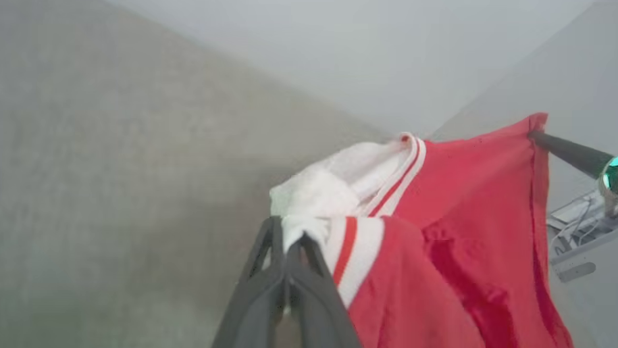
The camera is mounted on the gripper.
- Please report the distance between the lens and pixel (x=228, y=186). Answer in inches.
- 9.1 inches.
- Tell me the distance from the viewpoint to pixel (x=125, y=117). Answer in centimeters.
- 21.7 centimeters.
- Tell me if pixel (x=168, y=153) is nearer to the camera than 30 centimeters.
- Yes.
